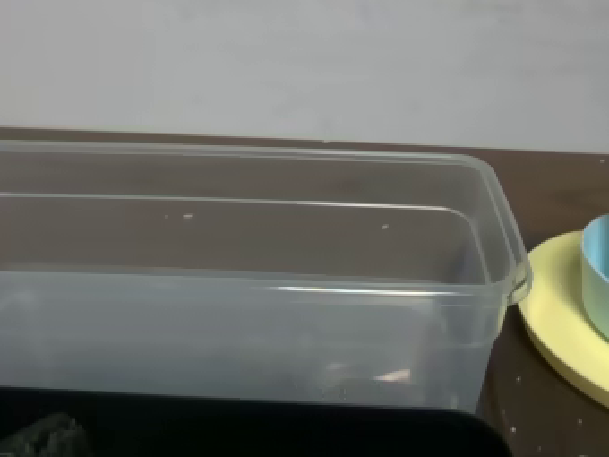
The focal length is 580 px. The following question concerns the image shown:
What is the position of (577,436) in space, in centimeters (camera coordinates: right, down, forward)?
(14.0, 10.7, 28.4)

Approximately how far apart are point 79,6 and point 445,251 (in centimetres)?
44.7

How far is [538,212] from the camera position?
0.485m

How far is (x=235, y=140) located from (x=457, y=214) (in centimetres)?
34.5

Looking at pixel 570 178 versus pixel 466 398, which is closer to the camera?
pixel 466 398

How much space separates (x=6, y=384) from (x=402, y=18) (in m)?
0.446

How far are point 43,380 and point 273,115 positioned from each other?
0.395 metres

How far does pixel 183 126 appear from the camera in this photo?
0.640m

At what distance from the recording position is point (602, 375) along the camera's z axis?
0.316 m

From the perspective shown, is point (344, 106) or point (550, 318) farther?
point (344, 106)

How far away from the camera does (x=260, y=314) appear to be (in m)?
0.243

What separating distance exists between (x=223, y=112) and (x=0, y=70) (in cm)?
23.5

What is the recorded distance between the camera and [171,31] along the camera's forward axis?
1.936 ft

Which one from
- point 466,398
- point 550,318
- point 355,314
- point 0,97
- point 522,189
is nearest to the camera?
point 355,314

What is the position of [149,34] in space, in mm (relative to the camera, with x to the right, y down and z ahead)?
(-152, -192, 596)

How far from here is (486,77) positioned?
56.5 cm

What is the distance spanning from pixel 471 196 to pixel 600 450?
0.148 m

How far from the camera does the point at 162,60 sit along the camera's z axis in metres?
0.606

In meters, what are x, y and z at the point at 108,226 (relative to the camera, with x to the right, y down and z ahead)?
(-0.123, -0.001, 0.383)

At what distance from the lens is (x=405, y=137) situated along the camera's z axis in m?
0.609

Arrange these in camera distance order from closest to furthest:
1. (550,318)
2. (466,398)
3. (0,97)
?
(466,398)
(550,318)
(0,97)

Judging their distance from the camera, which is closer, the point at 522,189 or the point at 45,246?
the point at 45,246

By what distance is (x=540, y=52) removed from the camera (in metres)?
0.546
